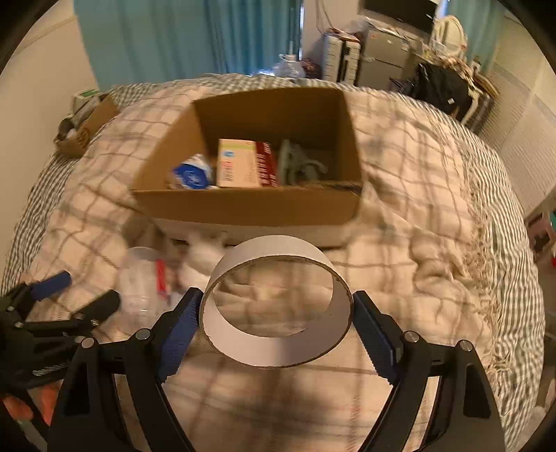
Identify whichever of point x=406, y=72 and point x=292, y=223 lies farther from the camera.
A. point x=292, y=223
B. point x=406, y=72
B.

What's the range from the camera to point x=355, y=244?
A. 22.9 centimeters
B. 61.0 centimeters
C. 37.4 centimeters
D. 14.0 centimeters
A.

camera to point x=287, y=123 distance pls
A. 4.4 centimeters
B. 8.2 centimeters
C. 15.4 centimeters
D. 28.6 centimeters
D.

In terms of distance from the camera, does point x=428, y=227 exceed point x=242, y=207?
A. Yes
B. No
A.

